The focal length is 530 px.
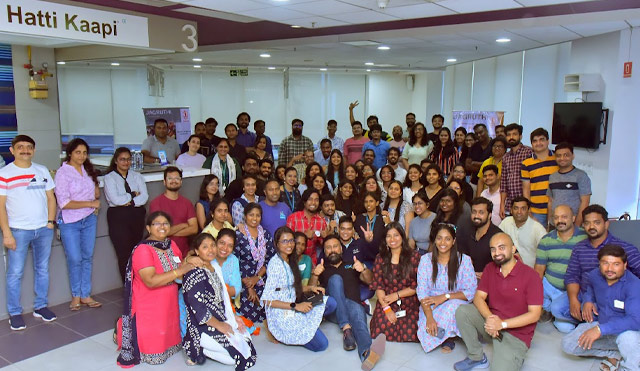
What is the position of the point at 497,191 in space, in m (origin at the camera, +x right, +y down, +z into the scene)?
(1.95, 0.07, 5.78)

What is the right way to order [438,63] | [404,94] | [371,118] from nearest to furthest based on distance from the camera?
[371,118] → [438,63] → [404,94]

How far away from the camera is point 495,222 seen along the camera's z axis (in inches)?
225

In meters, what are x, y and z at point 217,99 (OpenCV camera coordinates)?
(-2.62, -2.20, 13.43)

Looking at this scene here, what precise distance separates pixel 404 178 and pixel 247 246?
258 centimetres

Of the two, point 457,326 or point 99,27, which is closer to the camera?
point 457,326

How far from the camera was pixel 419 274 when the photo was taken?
4305mm

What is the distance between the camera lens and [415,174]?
5.81 m

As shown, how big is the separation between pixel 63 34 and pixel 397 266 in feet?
12.6

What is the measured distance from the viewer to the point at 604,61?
262 inches

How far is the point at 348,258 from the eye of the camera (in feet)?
15.9

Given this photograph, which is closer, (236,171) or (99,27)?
(99,27)

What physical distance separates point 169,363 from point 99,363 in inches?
20.3

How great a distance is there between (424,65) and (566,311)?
8440 millimetres

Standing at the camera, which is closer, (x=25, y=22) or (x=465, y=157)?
(x=25, y=22)

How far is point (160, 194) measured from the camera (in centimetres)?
568

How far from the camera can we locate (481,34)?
6727 mm

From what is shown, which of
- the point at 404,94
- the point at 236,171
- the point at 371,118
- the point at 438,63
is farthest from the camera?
the point at 404,94

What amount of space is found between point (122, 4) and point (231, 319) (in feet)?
15.8

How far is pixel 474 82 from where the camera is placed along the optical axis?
38.1 ft

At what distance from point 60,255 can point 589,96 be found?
661cm

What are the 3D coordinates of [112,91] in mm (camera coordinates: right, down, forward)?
(-4914, -2226, 12445)

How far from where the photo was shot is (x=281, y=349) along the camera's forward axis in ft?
13.8
